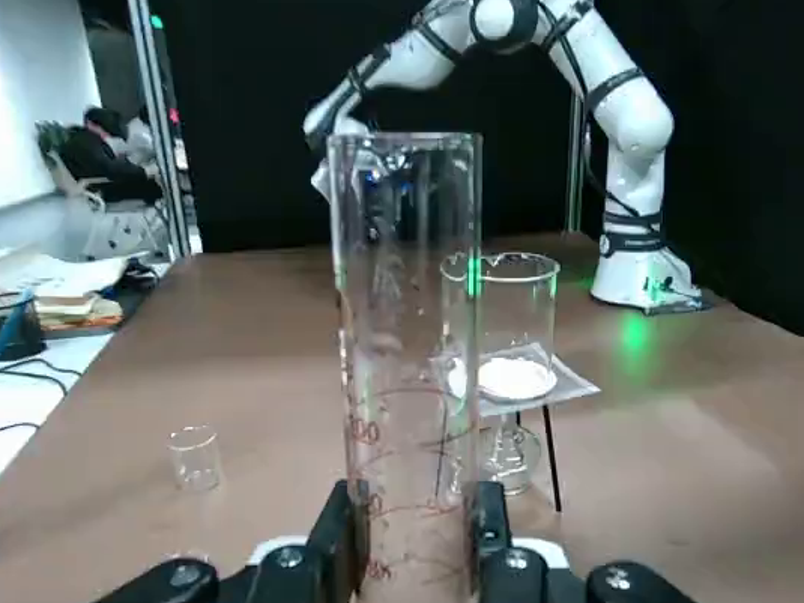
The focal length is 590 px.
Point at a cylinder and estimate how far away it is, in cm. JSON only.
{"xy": [405, 188], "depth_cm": 11.2}
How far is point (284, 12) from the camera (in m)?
1.418
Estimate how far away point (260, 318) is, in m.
1.129
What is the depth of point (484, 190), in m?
1.710
